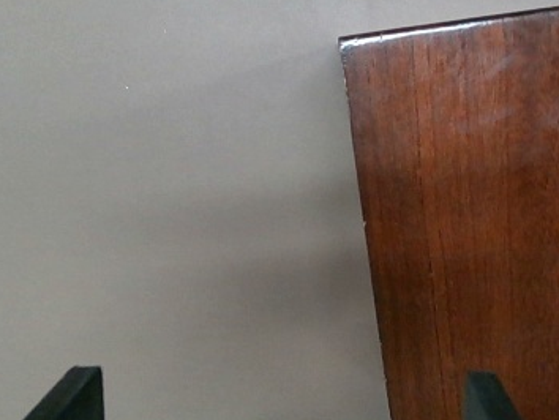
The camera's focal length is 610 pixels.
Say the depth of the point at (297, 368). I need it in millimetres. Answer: Maybe 626 millimetres.
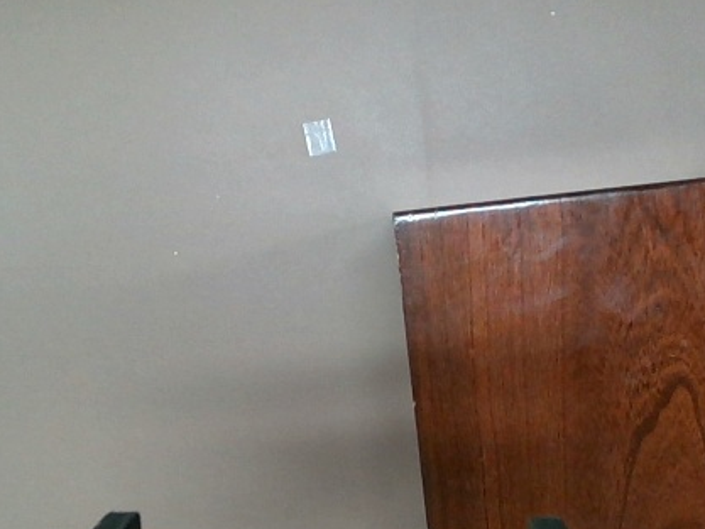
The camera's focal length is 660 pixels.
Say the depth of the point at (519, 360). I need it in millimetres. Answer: Maybe 375 millimetres.
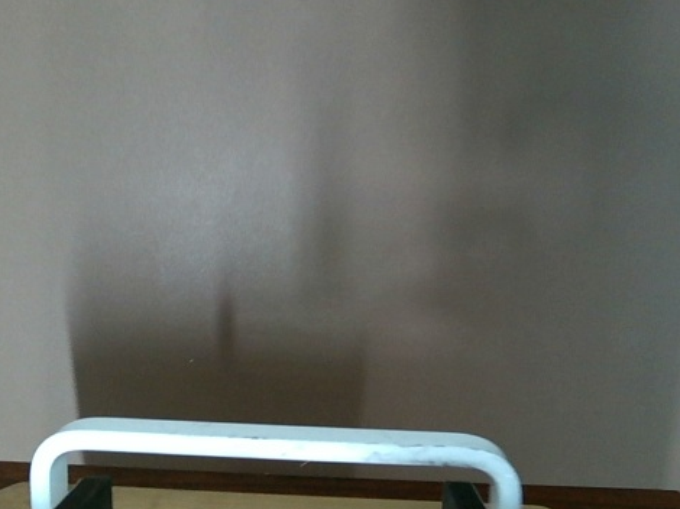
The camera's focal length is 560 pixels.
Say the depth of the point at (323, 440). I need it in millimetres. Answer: Maybe 183 millimetres.
